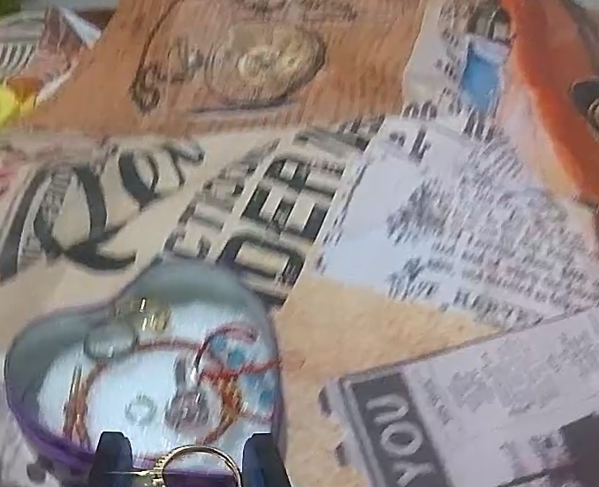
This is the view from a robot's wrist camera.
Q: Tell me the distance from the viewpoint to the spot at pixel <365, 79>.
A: 50.6 cm
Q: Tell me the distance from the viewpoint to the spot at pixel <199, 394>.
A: 17.9 cm
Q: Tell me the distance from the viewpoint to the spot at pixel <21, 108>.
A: 63.6 cm
